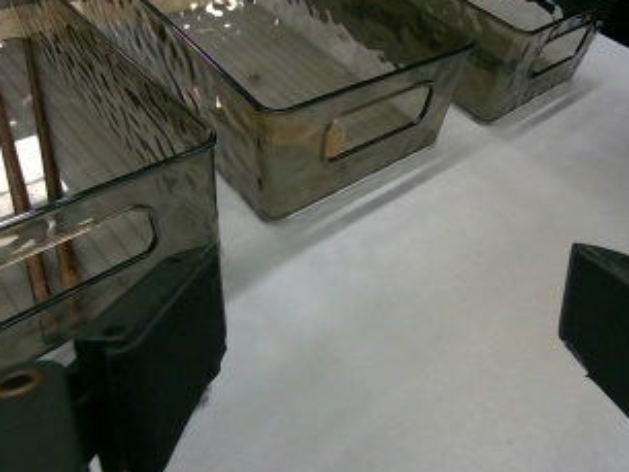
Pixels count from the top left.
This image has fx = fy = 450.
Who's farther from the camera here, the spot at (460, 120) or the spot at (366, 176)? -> the spot at (460, 120)
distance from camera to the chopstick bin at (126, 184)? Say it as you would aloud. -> seventeen centimetres
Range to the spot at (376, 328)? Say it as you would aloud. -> twenty-two centimetres
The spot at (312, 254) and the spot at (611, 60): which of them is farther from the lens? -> the spot at (611, 60)
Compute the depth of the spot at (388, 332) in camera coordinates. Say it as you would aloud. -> twenty-two centimetres
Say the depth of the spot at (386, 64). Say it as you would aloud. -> thirty-three centimetres
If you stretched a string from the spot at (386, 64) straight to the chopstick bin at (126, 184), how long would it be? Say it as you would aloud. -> twenty-three centimetres
